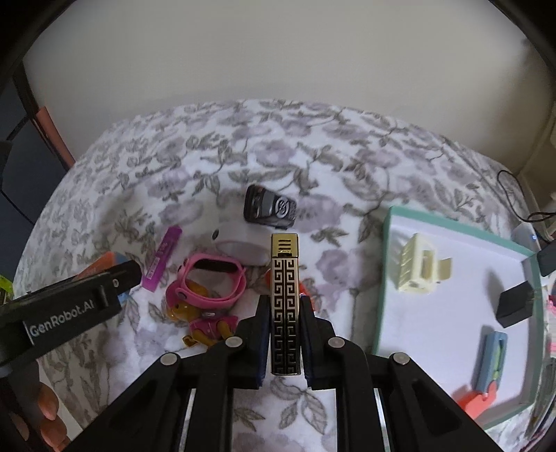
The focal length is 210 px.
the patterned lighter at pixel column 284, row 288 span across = 1.4 cm.
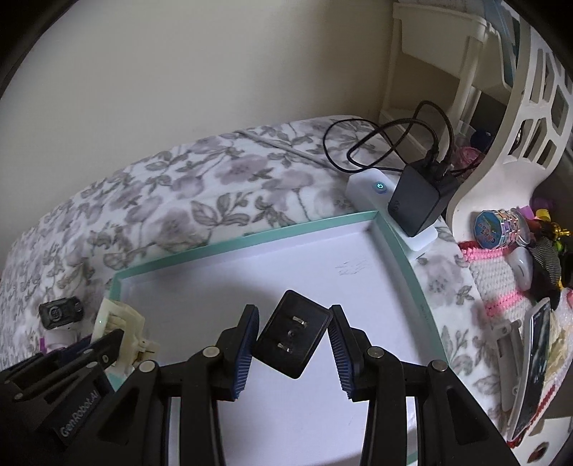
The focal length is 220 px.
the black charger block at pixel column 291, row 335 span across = 2.6 cm.
